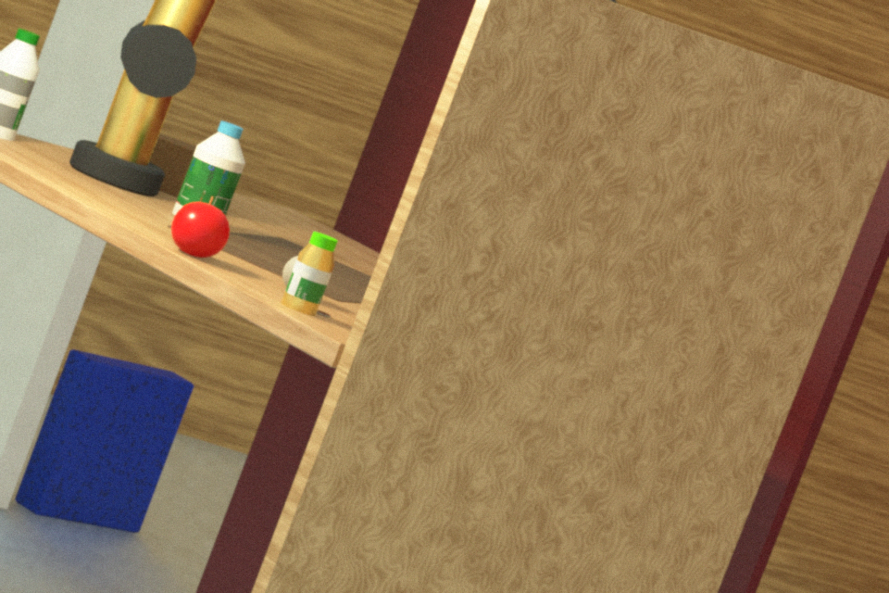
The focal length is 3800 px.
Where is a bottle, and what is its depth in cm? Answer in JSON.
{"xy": [17, 81], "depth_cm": 491.2}
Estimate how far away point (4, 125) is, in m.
4.921
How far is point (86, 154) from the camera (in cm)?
487.6
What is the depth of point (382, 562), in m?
4.344
